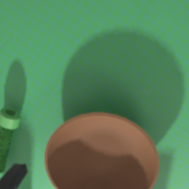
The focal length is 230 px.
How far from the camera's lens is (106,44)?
0.228 m

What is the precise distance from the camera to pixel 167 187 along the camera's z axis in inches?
10.18

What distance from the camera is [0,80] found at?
9.88 inches

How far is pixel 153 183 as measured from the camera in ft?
0.732

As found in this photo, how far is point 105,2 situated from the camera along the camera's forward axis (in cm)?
21.8

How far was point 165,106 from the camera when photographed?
235mm
